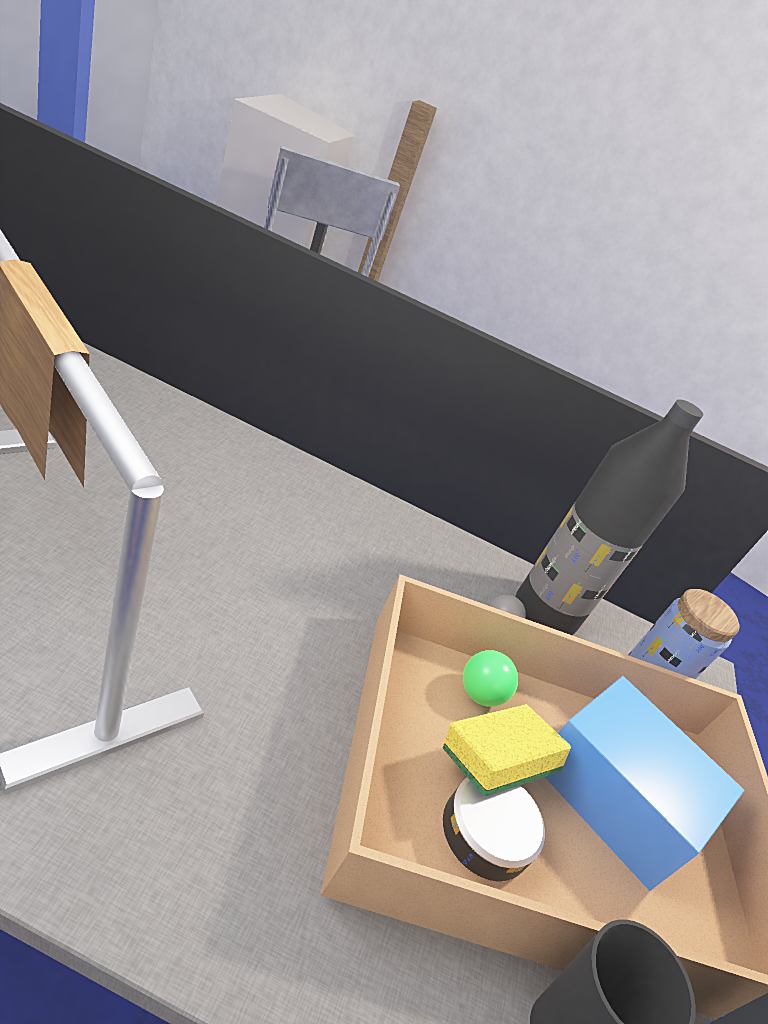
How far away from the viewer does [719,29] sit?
7.583 feet

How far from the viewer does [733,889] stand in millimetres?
677

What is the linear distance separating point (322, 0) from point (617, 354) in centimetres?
195.5

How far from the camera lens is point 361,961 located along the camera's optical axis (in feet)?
1.73

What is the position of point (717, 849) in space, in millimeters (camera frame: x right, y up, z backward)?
(330, -334, -706)

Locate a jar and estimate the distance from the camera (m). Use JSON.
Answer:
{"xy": [689, 634], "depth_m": 0.749}

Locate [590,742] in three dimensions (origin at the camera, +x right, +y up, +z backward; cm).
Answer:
(18.9, -21.1, -65.2)

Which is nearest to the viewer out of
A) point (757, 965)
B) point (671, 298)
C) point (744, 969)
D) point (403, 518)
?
point (744, 969)

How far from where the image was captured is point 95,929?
0.49m

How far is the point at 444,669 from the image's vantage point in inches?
30.12

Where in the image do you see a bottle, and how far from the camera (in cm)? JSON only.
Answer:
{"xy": [610, 521], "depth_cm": 76.2}

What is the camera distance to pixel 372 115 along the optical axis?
10.129 ft

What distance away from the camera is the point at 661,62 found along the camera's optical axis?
2.43 m

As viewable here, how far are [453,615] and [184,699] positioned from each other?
28.8cm

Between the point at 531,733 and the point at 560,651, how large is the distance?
5.33 inches

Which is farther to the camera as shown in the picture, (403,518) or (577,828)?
(403,518)

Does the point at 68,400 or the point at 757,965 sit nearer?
the point at 68,400

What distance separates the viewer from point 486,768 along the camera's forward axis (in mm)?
607

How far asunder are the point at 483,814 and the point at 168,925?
261 mm
